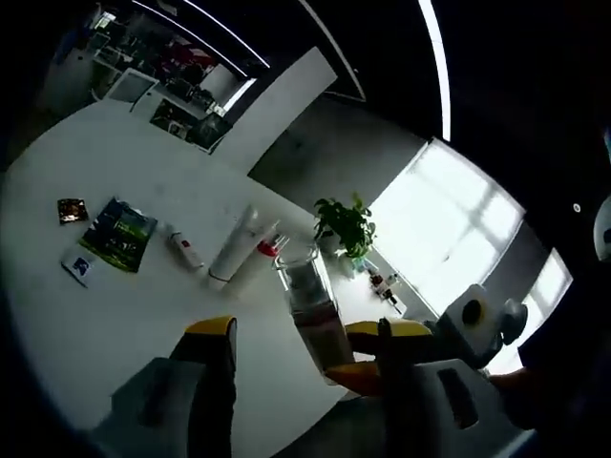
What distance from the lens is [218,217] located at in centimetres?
55.2

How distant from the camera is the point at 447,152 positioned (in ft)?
7.125

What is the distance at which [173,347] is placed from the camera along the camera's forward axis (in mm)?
184

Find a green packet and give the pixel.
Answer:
(118, 230)

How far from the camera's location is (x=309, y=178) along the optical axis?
3167 mm

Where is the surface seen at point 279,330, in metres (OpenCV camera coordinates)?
(-0.061, 0.206, 0.368)

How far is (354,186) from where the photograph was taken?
2.783 m

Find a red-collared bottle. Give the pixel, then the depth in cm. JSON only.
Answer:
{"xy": [263, 252], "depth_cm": 33.4}

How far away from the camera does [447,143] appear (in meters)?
2.118

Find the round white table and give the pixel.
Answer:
[115,305]

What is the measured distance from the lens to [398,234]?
2.361m

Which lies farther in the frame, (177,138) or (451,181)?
(451,181)

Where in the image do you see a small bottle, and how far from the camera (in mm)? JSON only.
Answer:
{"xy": [181, 249], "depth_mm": 311}

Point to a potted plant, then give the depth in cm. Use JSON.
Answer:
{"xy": [344, 223], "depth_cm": 105.8}

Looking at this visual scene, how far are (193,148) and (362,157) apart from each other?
2.500 m

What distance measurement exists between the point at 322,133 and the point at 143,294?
3.566 metres

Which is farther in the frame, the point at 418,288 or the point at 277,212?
the point at 418,288

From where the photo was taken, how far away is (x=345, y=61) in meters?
2.129

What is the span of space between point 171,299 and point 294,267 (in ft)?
0.852

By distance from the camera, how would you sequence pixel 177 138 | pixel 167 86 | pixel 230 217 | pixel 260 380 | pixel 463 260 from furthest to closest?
pixel 167 86, pixel 463 260, pixel 177 138, pixel 230 217, pixel 260 380

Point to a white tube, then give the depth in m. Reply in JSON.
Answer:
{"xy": [232, 250], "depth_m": 0.304}

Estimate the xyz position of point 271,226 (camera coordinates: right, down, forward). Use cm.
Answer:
(-6.0, -0.3, 31.5)

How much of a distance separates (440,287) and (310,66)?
3.441 metres
